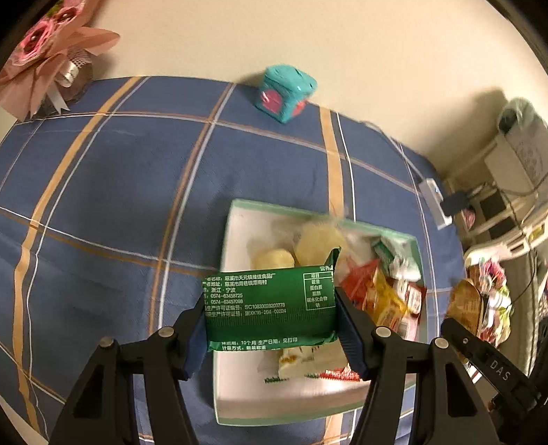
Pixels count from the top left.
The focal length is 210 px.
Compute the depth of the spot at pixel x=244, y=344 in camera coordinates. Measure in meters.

0.085 m

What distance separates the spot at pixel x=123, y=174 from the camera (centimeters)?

22.6 cm

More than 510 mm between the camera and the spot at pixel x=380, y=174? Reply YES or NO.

NO

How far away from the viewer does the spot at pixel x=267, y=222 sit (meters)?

0.253 m

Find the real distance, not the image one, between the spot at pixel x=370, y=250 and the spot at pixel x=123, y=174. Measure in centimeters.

35.7 cm

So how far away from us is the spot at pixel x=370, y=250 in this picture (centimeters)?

28.6 cm

